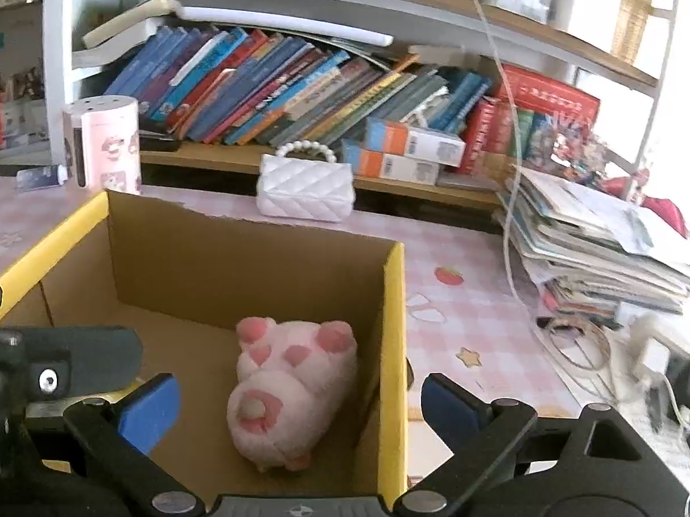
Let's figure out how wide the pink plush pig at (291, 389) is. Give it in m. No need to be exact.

About 0.07 m

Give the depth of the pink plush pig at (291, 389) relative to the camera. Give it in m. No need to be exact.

About 0.25 m

